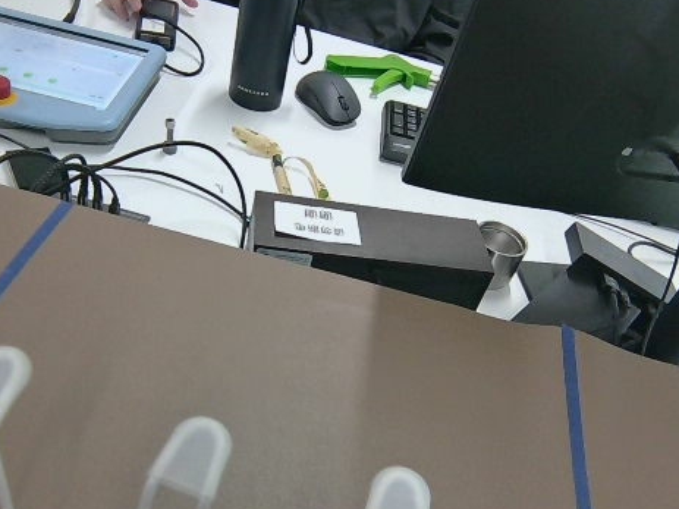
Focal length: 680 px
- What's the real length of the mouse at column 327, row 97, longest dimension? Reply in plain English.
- The estimated length of the mouse at column 327, row 97 is 0.096 m.
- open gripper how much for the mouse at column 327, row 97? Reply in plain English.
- The estimated width of the mouse at column 327, row 97 is 0.067 m.
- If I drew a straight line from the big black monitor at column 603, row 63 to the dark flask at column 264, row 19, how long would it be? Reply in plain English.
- The straight-line distance between the big black monitor at column 603, row 63 and the dark flask at column 264, row 19 is 0.437 m.
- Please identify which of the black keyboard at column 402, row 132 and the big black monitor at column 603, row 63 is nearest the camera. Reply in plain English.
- Of the black keyboard at column 402, row 132 and the big black monitor at column 603, row 63, the shallower in depth is the big black monitor.
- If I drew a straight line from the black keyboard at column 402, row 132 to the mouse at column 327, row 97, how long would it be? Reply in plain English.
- A straight line from the black keyboard at column 402, row 132 to the mouse at column 327, row 97 would be 0.110 m long.
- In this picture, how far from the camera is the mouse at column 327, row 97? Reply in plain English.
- Judging by eye, the mouse at column 327, row 97 is 0.898 m from the camera.
